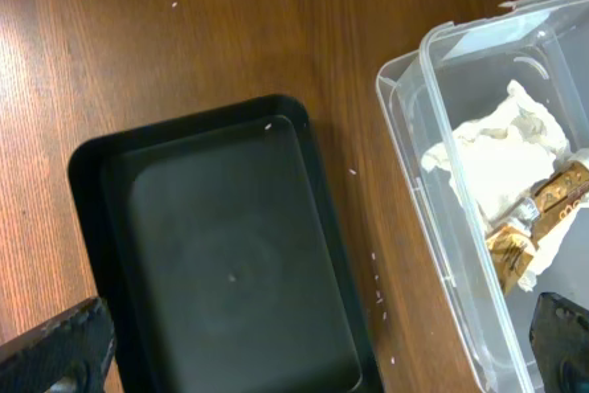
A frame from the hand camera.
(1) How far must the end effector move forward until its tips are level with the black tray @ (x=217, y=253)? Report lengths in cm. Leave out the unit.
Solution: 22.4
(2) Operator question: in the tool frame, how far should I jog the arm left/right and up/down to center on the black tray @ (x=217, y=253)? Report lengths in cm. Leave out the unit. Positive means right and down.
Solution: -9.3, 15.4
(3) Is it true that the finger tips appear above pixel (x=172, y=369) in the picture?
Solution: yes
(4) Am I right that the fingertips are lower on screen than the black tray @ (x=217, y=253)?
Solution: yes
